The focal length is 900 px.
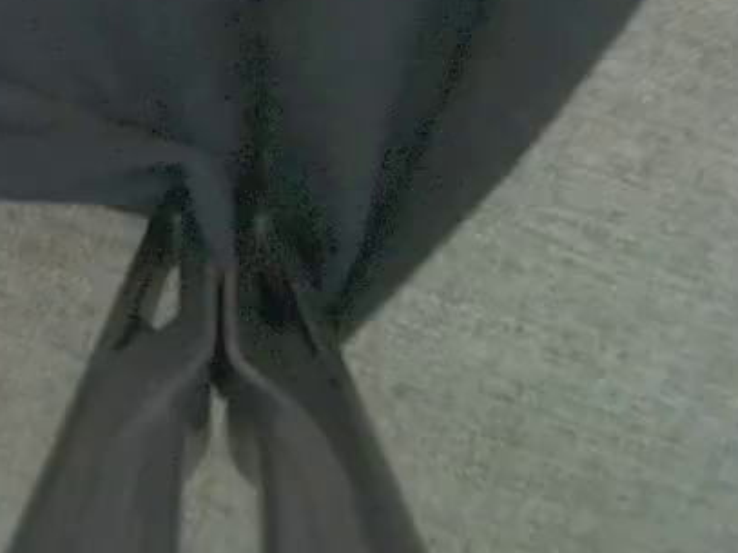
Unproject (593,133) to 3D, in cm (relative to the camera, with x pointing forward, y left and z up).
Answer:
(10.9, -2.6, 1.7)

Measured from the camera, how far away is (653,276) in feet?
0.37

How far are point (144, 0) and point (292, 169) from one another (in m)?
0.03

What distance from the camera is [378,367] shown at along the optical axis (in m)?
0.11

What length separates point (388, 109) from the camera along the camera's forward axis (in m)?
0.10

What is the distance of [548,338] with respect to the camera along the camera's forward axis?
0.12 metres

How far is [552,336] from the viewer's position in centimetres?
11.5

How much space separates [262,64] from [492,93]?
27 mm

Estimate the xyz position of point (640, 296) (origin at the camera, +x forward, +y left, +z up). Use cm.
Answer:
(11.4, -3.1, -0.2)

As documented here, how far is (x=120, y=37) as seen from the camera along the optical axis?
10.1 cm

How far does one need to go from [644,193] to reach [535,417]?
3.0cm

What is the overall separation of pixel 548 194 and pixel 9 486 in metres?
0.08

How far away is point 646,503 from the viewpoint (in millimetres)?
121

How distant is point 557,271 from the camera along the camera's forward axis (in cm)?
11.3

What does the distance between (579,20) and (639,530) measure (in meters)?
0.06

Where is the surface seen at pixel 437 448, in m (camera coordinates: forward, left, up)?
(0.117, -0.008, -0.020)

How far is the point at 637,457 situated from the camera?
11.9cm

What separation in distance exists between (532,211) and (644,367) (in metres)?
0.02
